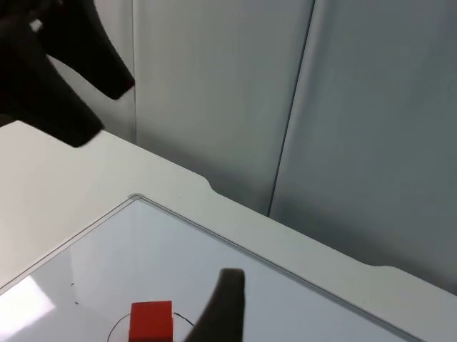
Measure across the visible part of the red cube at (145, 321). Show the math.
Actual size ≈ 4.9 cm
Edge pixels: (130, 321), (172, 321)
Size in pixels = 172 − 130 = 42 px
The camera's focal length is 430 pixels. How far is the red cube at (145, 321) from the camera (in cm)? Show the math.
Distance from the camera = focal length × actual size ÷ size in pixels = 430 × 4.9 ÷ 42 = 50.2 cm
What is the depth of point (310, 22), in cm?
71.1
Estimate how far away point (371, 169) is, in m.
0.76
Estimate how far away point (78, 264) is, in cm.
70.4
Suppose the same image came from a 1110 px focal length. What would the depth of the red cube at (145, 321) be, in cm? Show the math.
Distance from the camera = focal length × actual size ÷ size in pixels = 1110 × 4.9 ÷ 42 = 129.5 cm
